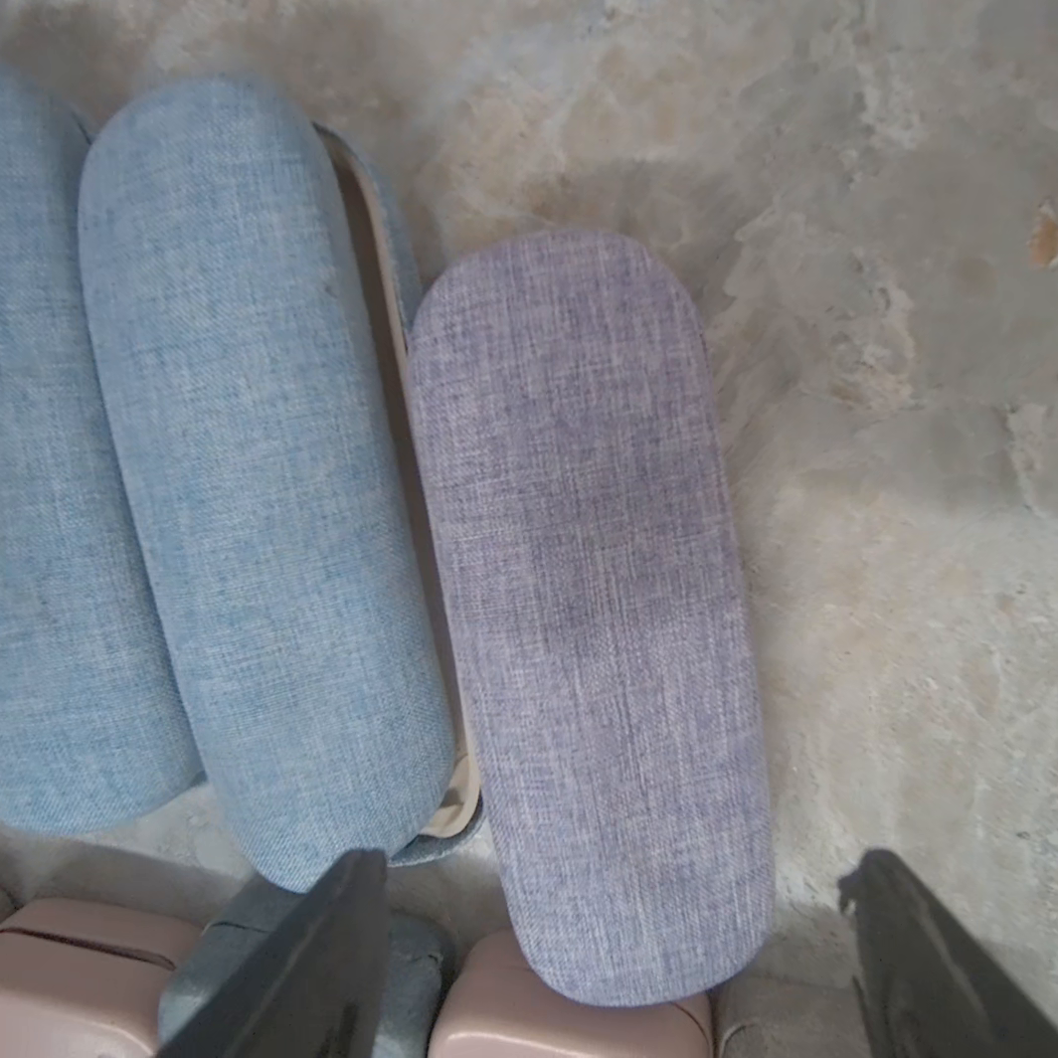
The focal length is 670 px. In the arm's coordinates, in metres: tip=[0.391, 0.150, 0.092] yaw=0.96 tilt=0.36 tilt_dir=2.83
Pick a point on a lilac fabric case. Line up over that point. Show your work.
Lilac fabric case: pixel (585, 588)
Spot straight below the gripper: (641, 734)
Gap right in the image ~ -0.011 m
Gap up in the image ~ 0.029 m
Image right, in the arm's axes = (cos(yaw), sin(yaw)) = (cos(0.96), sin(0.96)) = (0.574, 0.819)
Image up, in the arm's axes = (-sin(yaw), cos(yaw)) = (-0.819, 0.574)
Move = gap right * image right + gap up * image up = -0.011 * (0.574, 0.819) + 0.029 * (-0.819, 0.574) = (-0.030, 0.008) m
Target = tip + move = (0.391, 0.150) + (-0.030, 0.008) = (0.361, 0.158) m
Distance to move = sqrt((-0.030)**2 + 0.008**2) = 0.031 m
Lined up before moving (within 0.02 m)? 0.031 >= 0.02, so no
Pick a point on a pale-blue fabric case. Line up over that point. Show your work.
Pale-blue fabric case: pixel (266, 483)
Spot straight below the gripper: (641, 734)
Gap right in the image ~ -0.075 m
Gap up in the image ~ 0.046 m
Image right, in the arm's axes = (cos(yaw), sin(yaw)) = (cos(0.96), sin(0.96)) = (0.574, 0.819)
Image up, in the arm's axes = (-sin(yaw), cos(yaw)) = (-0.819, 0.574)
Move = gap right * image right + gap up * image up = -0.075 * (0.574, 0.819) + 0.046 * (-0.819, 0.574) = (-0.081, -0.035) m
Target = tip + move = (0.391, 0.150) + (-0.081, -0.035) = (0.310, 0.115) m
Distance to move = sqrt((-0.081)**2 + (-0.035)**2) = 0.088 m
Lined up before moving (within 0.02 m)? 0.088 >= 0.02, so no
